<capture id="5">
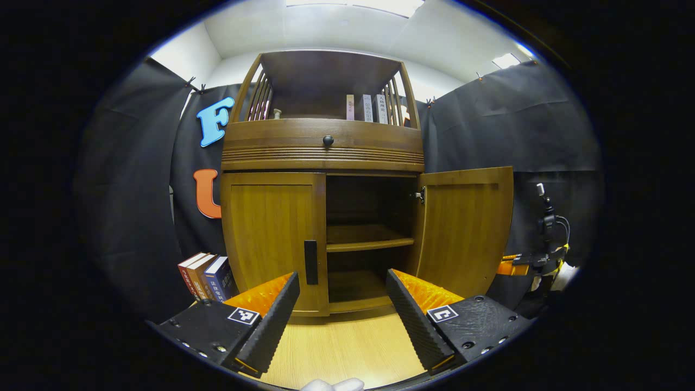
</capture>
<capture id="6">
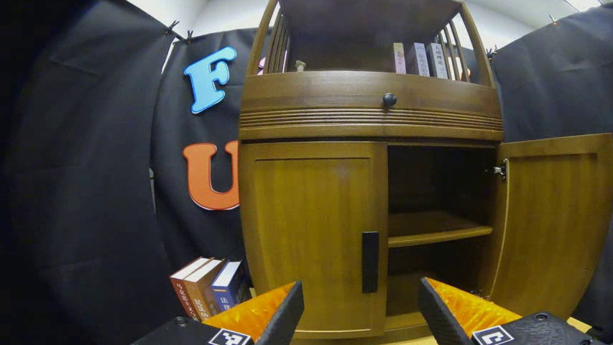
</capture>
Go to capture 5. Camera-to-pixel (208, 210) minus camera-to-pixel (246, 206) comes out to 33.9 centimetres.
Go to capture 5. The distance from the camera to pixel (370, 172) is 42.1 centimetres.
